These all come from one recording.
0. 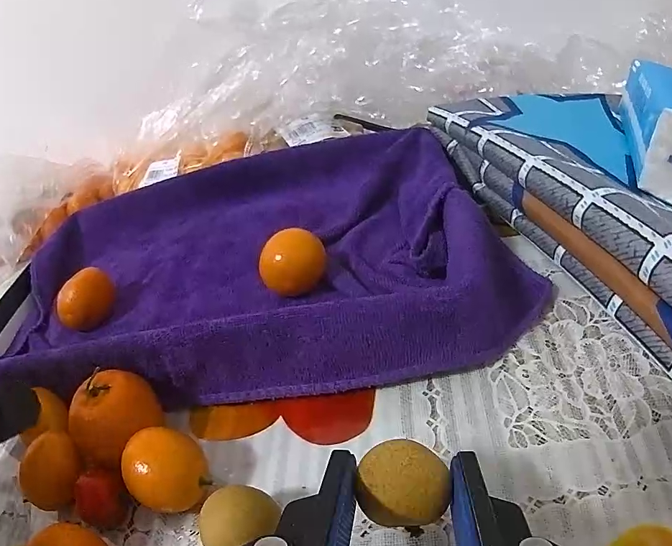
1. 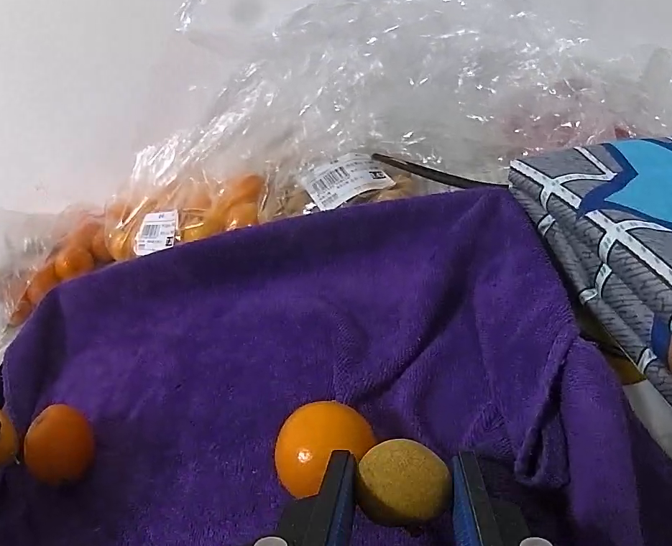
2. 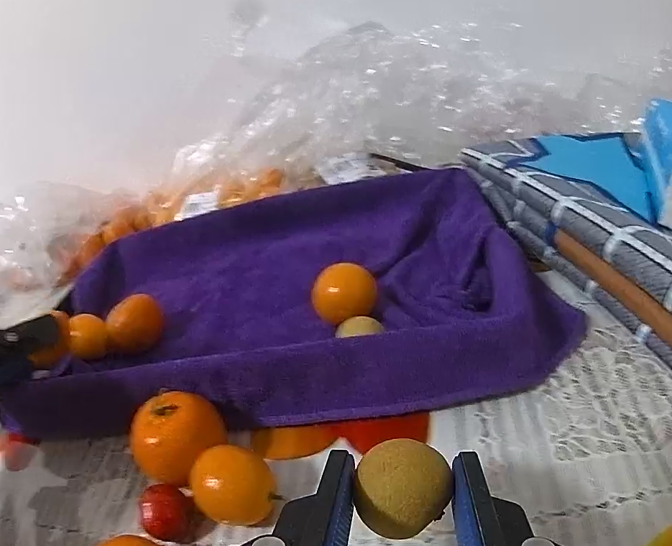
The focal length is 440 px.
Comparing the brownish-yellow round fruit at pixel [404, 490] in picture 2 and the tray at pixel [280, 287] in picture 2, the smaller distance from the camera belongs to the brownish-yellow round fruit.
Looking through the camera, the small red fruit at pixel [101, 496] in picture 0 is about 135 millimeters away.
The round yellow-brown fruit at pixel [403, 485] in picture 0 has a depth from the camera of 94 millimeters.
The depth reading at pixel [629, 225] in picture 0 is 149 millimeters.
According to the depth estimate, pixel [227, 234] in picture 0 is 303 millimeters from the camera.
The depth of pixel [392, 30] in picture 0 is 404 millimeters.
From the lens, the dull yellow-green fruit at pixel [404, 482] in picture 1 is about 96 millimeters away.
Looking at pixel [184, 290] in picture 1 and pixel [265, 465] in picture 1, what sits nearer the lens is pixel [265, 465] in picture 1.
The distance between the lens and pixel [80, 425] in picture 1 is 180 millimeters.
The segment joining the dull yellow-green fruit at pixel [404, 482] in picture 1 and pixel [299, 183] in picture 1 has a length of 233 millimeters.
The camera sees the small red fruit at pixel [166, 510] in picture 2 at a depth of 145 millimeters.
